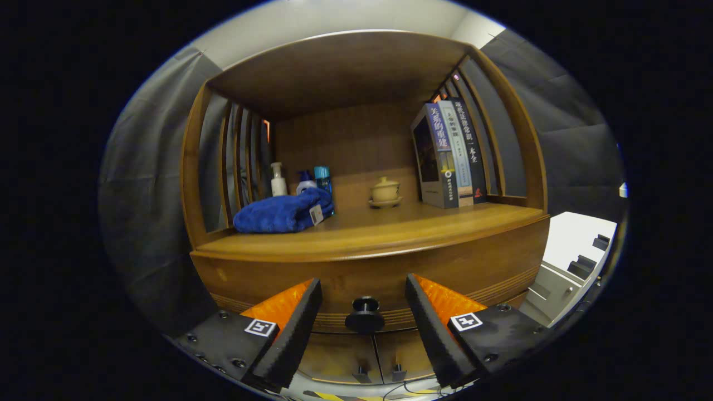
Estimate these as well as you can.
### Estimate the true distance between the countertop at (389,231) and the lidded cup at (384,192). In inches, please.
Roughly 9.5 inches

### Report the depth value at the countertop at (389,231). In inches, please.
Roughly 9.4 inches

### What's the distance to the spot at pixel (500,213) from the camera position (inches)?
Roughly 8.9 inches

